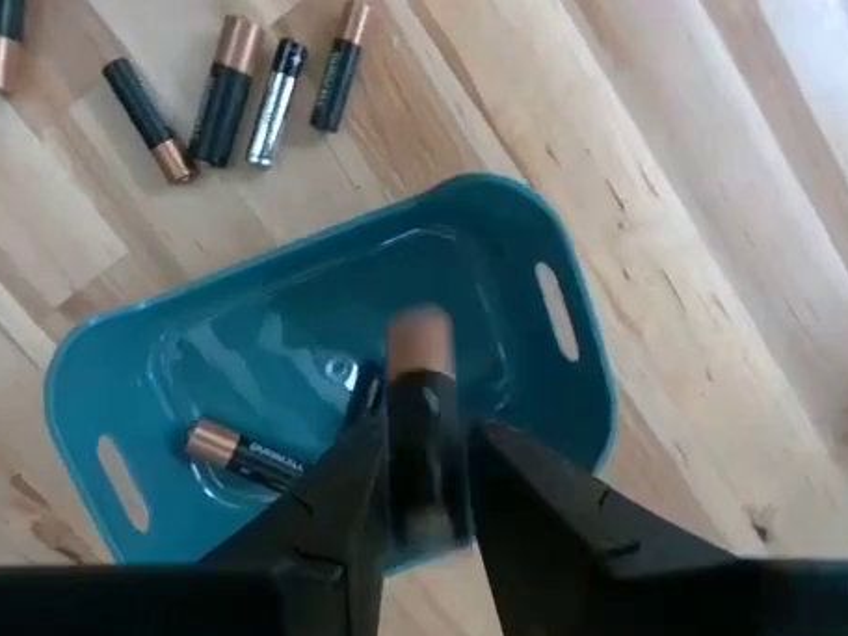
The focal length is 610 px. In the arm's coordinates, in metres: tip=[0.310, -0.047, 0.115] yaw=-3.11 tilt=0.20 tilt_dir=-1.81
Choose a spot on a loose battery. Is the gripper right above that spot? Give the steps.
Loose battery: pixel (244, 452)
Spot straight below the gripper: (435, 439)
Offset right in the picture ≈ -0.053 m
Offset up in the picture ≈ -0.043 m
Picture right, in the arm's axes = (cos(yaw), sin(yaw)) = (cos(-3.11), sin(-3.11)) = (-1.000, -0.032)
Picture up, in the arm's axes = (-sin(yaw), cos(yaw)) = (0.032, -1.000)
Move = offset right * picture right + offset up * picture up = -0.053 * (-1.000, -0.032) + (-0.043) * (0.032, -1.000) = (0.052, 0.045) m
Target = tip + move = (0.310, -0.047) + (0.052, 0.045) = (0.362, -0.002) m
Distance to move = sqrt(0.052^2 + 0.045^2) = 0.069 m
Lined up (within 0.02 m)? 0.069 >= 0.02, so no
